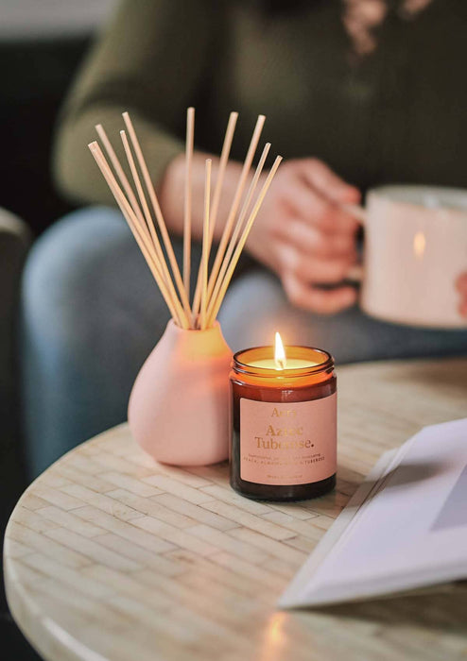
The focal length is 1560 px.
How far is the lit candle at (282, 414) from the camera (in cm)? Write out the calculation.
Endpoints: (286, 346), (286, 501)
Physical size: about 10.4 cm
Apparent size = 501 - 346 = 155 px
Distance = focal length * physical size / apparent size = 1560 * 10.4 / 155 = 104.7 cm
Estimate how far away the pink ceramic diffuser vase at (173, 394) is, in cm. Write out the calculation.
Endpoints: (172, 320), (172, 465)
Physical size: about 10.3 cm
Apparent size = 465 - 320 = 145 px
Distance = focal length * physical size / apparent size = 1560 * 10.3 / 145 = 110.8 cm
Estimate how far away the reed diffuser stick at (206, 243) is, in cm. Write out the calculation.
Endpoints: (209, 159), (201, 329)
Physical size: about 12.0 cm
Apparent size = sqrt((209 - 201)^2 + (329 - 159)^2) = 170 px
Distance = focal length * physical size / apparent size = 1560 * 12.0 / 170 = 110.1 cm
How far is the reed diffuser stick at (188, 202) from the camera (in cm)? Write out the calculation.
Endpoints: (190, 107), (186, 294)
Physical size: about 13.3 cm
Apparent size = sqrt((190 - 186)^2 + (294 - 107)^2) = 187 px
Distance = focal length * physical size / apparent size = 1560 * 13.3 / 187 = 111.0 cm
